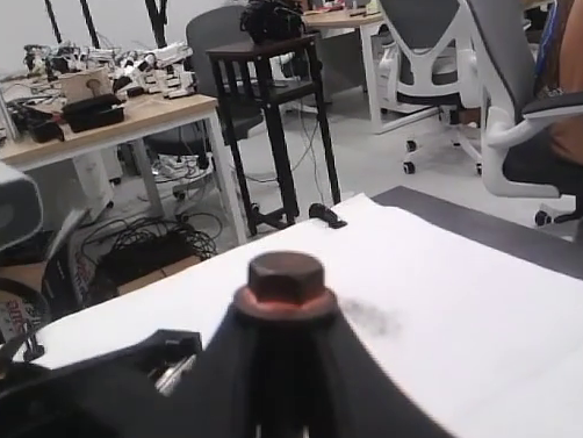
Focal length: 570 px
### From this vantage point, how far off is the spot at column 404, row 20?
About 2.59 meters.

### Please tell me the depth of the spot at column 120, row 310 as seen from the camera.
About 0.67 meters.

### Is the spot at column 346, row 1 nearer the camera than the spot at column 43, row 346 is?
No.

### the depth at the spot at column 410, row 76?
About 2.79 meters.

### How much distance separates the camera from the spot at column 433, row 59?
About 2.59 meters.

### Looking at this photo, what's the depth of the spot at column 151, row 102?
About 1.89 meters.

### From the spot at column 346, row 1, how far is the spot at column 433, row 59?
About 1.89 meters.

